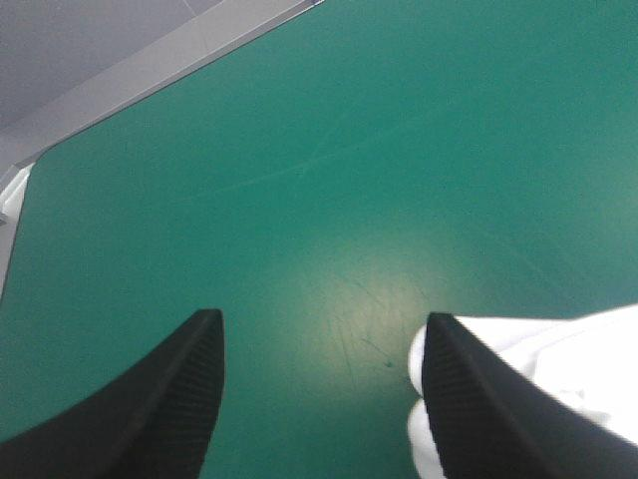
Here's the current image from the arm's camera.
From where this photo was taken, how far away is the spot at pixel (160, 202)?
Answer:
Around 16.3 in.
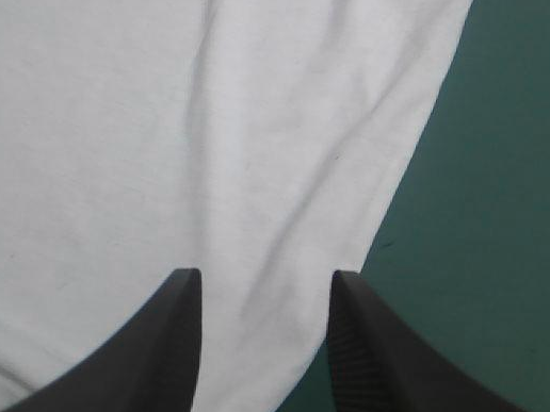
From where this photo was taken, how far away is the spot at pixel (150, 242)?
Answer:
Around 11.7 in.
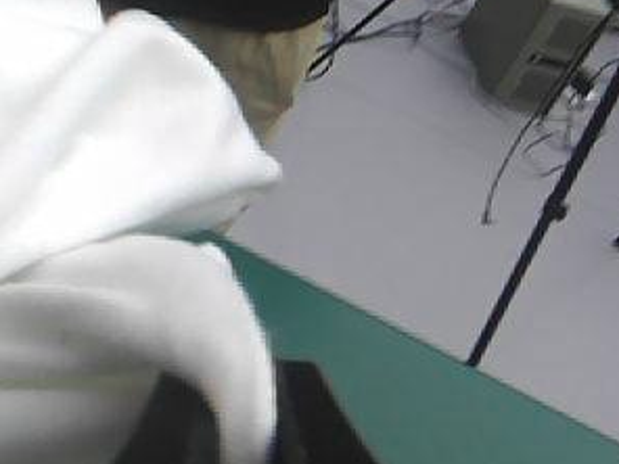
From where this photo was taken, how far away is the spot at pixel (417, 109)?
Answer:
Around 103.5 in.
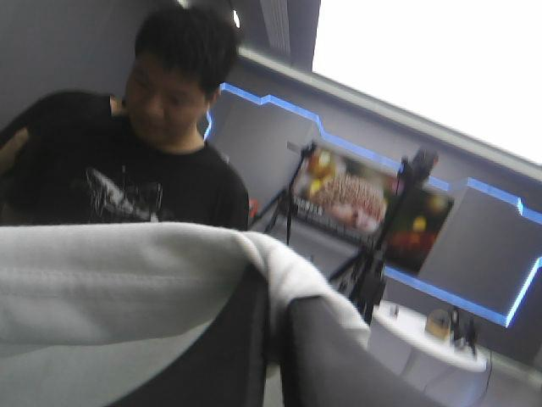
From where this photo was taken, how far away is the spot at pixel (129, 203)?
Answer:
Around 29.2 in.
